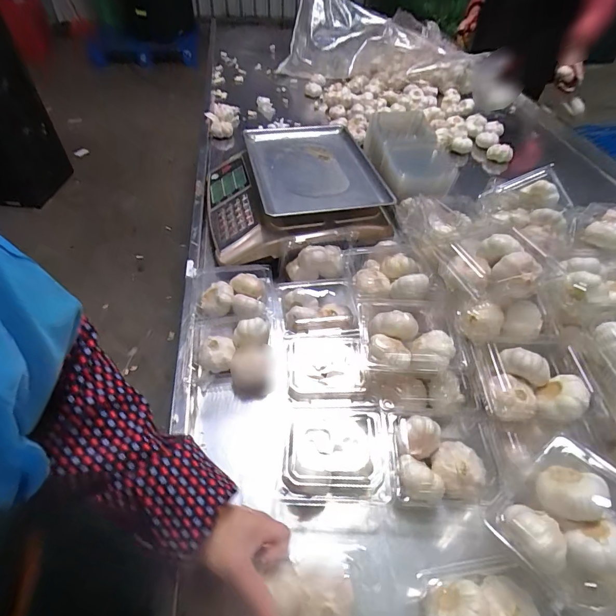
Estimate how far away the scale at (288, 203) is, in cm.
77.3
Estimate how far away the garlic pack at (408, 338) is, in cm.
52.6
